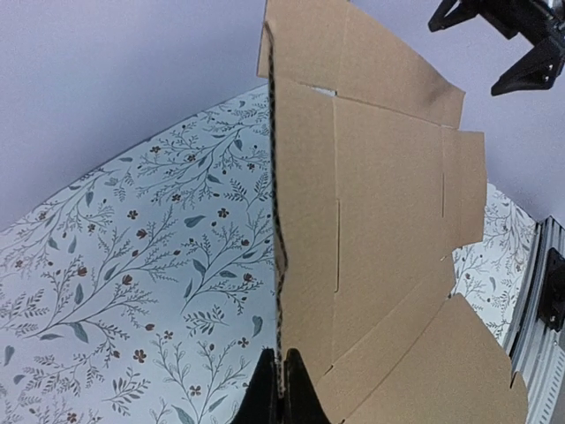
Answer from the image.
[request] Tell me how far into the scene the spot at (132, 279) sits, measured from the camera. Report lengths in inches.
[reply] Around 14.4 in.
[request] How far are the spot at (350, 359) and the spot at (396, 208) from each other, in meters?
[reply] Around 0.123 m.
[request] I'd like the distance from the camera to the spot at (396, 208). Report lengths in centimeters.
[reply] Around 22.7 cm.
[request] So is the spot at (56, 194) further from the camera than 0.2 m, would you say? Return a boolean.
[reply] True
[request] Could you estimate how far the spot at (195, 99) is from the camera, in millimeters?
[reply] Around 558 mm.
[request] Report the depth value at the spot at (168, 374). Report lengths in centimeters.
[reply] Around 29.9 cm.
